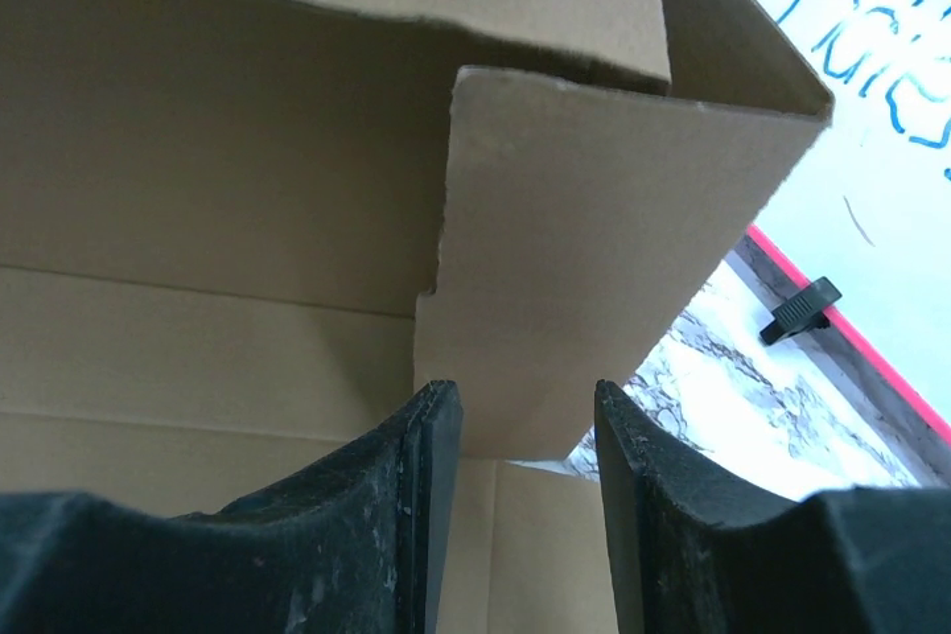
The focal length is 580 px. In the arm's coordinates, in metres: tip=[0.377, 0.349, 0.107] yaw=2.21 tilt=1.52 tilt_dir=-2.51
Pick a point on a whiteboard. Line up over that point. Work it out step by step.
Whiteboard: at (931, 208)
Spot straight below the gripper: (481, 506)
Gap right in the image ≈ 0.187 m
Gap up in the image ≈ 0.123 m
Image right, in the arm's axes = (cos(yaw), sin(yaw)) = (cos(2.21), sin(2.21)) = (-0.597, 0.803)
Image up, in the arm's axes = (-sin(yaw), cos(yaw)) = (-0.803, -0.597)
Move = gap right · image right + gap up · image up = 0.187 · (-0.597, 0.803) + 0.123 · (-0.803, -0.597) = (-0.210, 0.077) m
Target = tip + move = (0.377, 0.349) + (-0.210, 0.077) = (0.167, 0.426) m
Length of the move = √((-0.210)² + 0.077²) = 0.224 m
Lined up already (within 0.02 m)? 0.224 ≥ 0.02, so no
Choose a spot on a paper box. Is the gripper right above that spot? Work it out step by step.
Paper box: at (193, 276)
Spot straight below the gripper: (481, 506)
Gap right in the image ≈ -0.126 m
Gap up in the image ≈ 0.079 m
Image right, in the arm's axes = (cos(yaw), sin(yaw)) = (cos(2.21), sin(2.21)) = (-0.597, 0.803)
Image up, in the arm's axes = (-sin(yaw), cos(yaw)) = (-0.803, -0.597)
Move = gap right · image right + gap up · image up = -0.126 · (-0.597, 0.803) + 0.079 · (-0.803, -0.597) = (0.012, -0.148) m
Target = tip + move = (0.377, 0.349) + (0.012, -0.148) = (0.389, 0.201) m
Length of the move = √(0.012² + (-0.148)²) = 0.148 m
Lined up (within 0.02 m)? 0.148 ≥ 0.02, so no
